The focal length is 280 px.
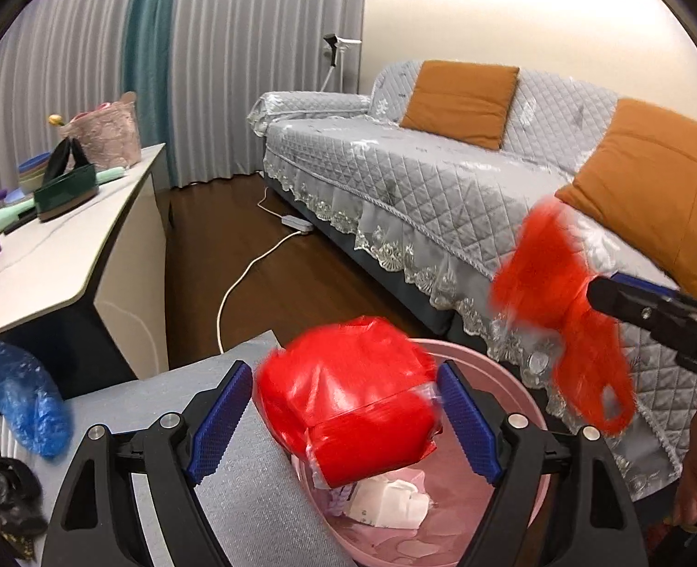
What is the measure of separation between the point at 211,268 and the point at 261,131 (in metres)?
0.836

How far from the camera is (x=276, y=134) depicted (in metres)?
1.158

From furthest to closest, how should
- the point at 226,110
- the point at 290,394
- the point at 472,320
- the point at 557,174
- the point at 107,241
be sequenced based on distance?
the point at 226,110 → the point at 557,174 → the point at 472,320 → the point at 107,241 → the point at 290,394

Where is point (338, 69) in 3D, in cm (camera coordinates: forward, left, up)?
(159.6, 6.6, 151.3)

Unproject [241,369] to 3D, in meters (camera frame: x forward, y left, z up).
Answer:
(0.103, 0.042, -0.034)

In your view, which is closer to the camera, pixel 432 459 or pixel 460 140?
pixel 432 459

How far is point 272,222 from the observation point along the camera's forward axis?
47.55 inches

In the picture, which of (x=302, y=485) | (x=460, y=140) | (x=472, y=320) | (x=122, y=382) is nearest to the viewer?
(x=302, y=485)

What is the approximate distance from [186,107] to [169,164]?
15.96 inches

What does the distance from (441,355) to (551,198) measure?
1.180ft

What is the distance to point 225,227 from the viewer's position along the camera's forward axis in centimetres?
115.2

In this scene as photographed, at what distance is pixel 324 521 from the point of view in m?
0.131

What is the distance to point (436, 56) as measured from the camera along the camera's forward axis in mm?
1138

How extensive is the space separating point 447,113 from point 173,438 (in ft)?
4.115

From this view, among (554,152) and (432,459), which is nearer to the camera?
(432,459)

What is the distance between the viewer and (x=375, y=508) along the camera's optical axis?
0.342m

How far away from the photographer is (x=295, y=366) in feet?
0.354

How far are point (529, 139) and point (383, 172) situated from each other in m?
0.694

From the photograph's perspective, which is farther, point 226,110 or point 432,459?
point 226,110

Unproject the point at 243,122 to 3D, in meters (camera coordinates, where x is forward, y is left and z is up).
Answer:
(1.639, 0.723, 1.119)

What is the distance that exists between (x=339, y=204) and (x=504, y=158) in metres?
0.565

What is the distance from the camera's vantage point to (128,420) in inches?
6.23

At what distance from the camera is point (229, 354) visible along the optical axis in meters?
0.256
